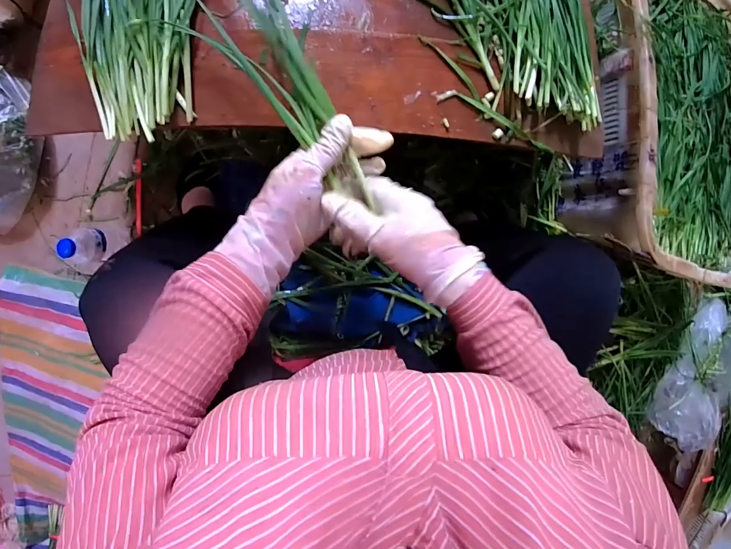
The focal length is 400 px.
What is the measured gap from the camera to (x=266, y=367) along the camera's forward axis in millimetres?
418

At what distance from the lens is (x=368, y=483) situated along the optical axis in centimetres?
19.2

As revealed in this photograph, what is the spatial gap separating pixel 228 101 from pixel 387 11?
0.700 feet

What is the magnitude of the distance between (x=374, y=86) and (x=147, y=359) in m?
0.355

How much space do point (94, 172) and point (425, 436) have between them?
831 mm

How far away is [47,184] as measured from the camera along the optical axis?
2.258 ft

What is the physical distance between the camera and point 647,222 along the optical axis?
47.6 cm

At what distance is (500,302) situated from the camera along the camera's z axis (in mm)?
307

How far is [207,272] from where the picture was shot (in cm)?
29.5

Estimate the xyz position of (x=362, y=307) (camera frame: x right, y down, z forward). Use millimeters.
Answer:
(-5, 55, 665)

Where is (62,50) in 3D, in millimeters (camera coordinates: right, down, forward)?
(-376, -275, 339)

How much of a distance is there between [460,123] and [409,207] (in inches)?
6.80

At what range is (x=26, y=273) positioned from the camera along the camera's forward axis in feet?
2.256

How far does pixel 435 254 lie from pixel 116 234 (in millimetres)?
716

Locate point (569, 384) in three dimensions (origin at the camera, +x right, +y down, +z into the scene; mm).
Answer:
(174, 95, 302)

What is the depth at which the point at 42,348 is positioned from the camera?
0.775m

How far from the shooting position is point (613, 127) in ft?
1.862
